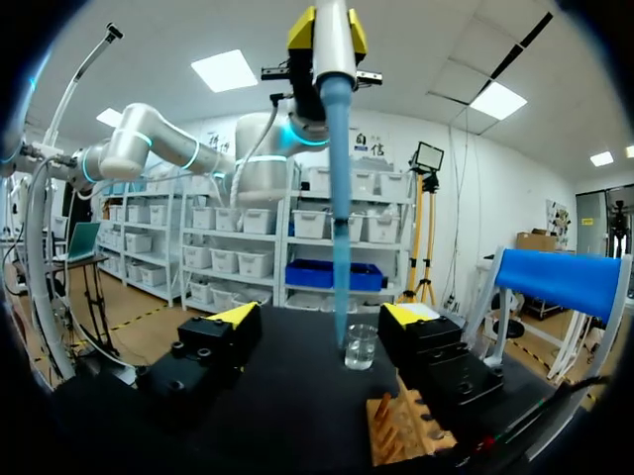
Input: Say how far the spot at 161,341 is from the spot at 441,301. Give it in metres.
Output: Somewhere around 3.050 metres.
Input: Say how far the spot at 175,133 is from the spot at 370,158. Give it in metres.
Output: Somewhere around 2.228 metres.
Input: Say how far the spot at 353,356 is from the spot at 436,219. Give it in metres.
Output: Somewhere around 2.342 metres.
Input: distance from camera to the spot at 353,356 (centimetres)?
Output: Depth: 35.6 centimetres.
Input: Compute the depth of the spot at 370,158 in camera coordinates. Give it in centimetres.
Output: It's roughly 232.7 centimetres from the lens.
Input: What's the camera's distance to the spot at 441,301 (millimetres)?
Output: It's roughly 2220 millimetres from the lens.
